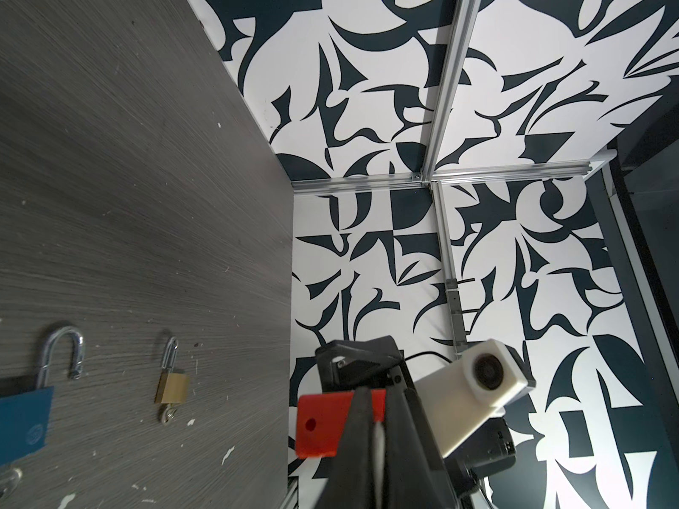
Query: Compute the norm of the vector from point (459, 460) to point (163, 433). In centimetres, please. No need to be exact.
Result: approx. 30 centimetres
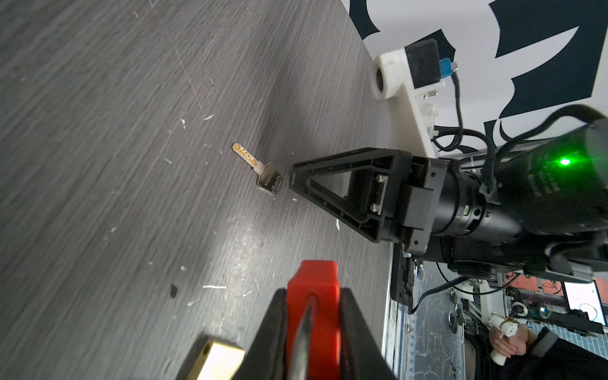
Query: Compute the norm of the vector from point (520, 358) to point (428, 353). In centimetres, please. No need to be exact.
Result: approx. 66 centimetres
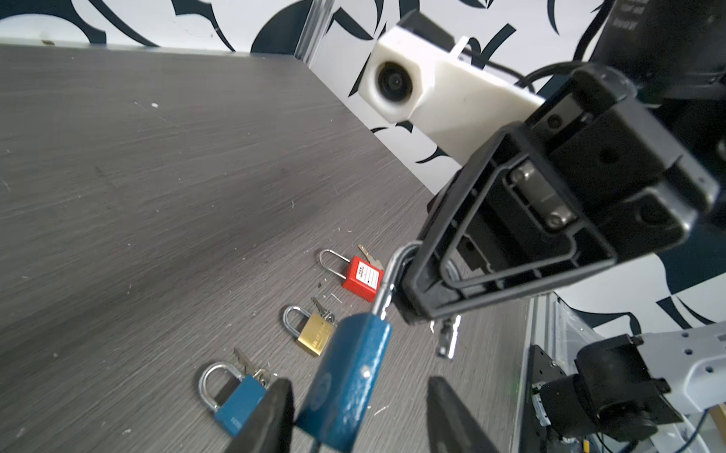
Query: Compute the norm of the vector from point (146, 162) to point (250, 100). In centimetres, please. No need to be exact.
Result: approx. 23 centimetres
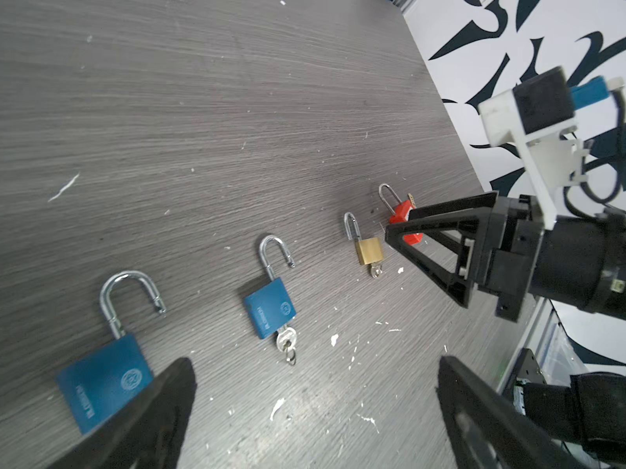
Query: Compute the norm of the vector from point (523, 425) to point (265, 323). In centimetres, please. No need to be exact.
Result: approx. 18 centimetres
